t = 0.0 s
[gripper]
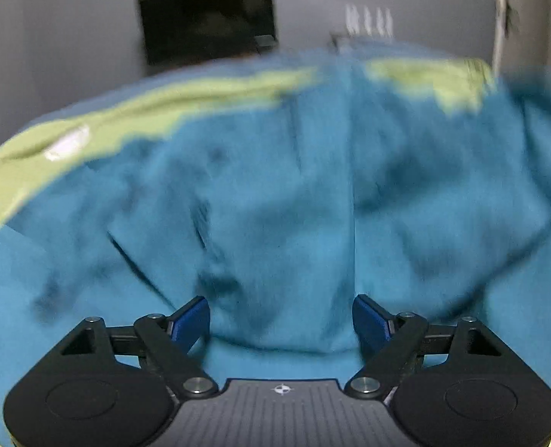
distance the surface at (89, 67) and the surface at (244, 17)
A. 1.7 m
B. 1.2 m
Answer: B
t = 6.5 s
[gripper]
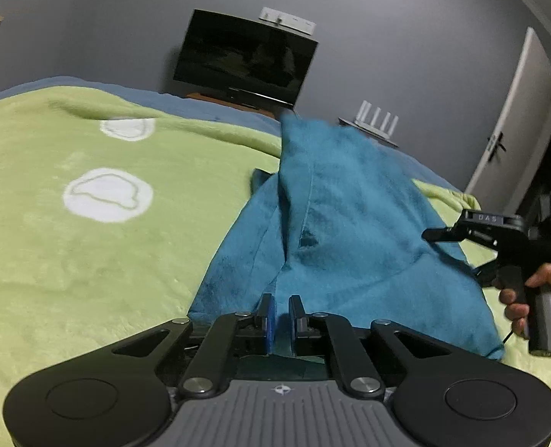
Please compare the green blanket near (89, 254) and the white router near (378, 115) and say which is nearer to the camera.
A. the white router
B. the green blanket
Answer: B
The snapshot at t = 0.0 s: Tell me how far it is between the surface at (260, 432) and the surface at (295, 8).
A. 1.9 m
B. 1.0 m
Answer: A
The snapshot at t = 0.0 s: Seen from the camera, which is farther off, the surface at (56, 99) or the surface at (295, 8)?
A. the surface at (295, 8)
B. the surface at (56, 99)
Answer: B
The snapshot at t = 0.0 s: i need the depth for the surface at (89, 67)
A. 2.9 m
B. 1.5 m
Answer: B
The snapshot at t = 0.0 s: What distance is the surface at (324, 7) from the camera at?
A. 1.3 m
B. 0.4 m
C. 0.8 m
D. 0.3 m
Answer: A
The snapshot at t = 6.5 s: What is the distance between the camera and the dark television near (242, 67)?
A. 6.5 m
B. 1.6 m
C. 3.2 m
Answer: B
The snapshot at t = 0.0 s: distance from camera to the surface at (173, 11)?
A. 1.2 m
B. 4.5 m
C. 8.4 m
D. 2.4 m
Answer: A
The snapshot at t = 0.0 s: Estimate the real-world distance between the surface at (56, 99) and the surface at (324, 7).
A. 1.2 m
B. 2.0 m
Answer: B
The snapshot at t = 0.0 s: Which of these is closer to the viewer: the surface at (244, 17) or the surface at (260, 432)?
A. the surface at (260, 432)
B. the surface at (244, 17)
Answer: A
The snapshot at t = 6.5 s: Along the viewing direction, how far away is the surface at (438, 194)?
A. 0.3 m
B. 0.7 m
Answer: B
